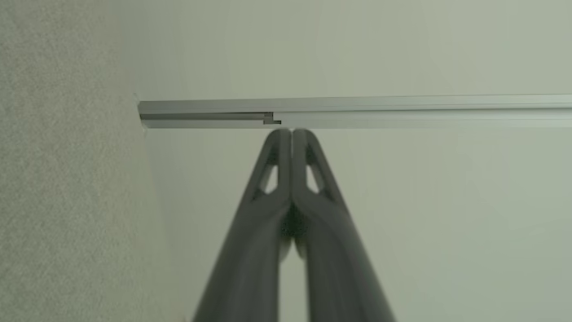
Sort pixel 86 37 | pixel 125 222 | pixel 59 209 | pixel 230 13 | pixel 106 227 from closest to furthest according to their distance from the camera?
pixel 59 209, pixel 86 37, pixel 106 227, pixel 125 222, pixel 230 13

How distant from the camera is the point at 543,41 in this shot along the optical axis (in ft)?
2.133

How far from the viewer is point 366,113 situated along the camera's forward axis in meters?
0.729

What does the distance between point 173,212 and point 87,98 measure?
0.602 metres

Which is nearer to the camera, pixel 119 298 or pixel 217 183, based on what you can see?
pixel 119 298

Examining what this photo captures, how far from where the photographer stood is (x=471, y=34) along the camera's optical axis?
0.650 meters

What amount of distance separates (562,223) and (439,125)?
1.213 feet

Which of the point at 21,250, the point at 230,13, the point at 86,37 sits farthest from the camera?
the point at 230,13

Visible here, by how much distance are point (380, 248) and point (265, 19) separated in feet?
1.795

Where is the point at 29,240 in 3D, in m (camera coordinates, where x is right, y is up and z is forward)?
(-0.151, -0.046, 0.245)

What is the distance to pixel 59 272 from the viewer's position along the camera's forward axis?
27.5cm

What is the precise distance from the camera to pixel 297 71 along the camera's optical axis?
2.293ft

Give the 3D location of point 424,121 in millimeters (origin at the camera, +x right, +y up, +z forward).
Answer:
(253, 71, 717)

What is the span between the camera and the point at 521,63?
0.673 metres

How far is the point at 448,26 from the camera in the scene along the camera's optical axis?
2.117 ft

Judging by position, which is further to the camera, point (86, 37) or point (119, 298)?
point (119, 298)

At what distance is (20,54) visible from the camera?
23.2 cm

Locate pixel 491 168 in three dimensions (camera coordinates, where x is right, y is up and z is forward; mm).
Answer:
(406, -14, 781)

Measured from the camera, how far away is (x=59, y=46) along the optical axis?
0.882 ft

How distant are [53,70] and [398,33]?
544mm

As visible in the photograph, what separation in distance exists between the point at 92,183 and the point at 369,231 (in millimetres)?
656

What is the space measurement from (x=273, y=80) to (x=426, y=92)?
0.278 meters

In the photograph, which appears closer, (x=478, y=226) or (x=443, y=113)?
(x=443, y=113)
